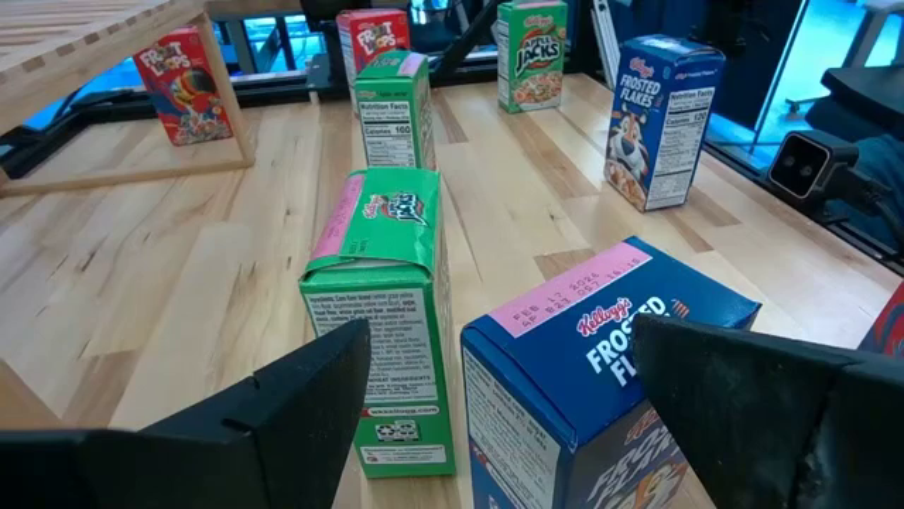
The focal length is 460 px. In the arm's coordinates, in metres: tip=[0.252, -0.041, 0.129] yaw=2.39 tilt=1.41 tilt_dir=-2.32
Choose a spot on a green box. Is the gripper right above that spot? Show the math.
Green box: pixel (384, 306)
Spot straight below the gripper: (498, 360)
Offset right in the image ≈ -0.034 m
Offset up in the image ≈ 0.037 m
Image right, in the arm's axes = (cos(yaw), sin(yaw)) = (cos(2.39), sin(2.39)) = (-0.731, 0.683)
Image up, in the arm's axes = (-sin(yaw), cos(yaw)) = (-0.683, -0.731)
Move = offset right · image right + offset up · image up = -0.034 · (-0.731, 0.683) + 0.037 · (-0.683, -0.731) = (0.000, -0.050) m
Goal = tip + move = (0.252, -0.041) + (0.000, -0.050) = (0.252, -0.091) m
Length of the move = √(0.000² + (-0.050)²) = 0.050 m
Lined up (within 0.02 m)? 0.050 ≥ 0.02, so no
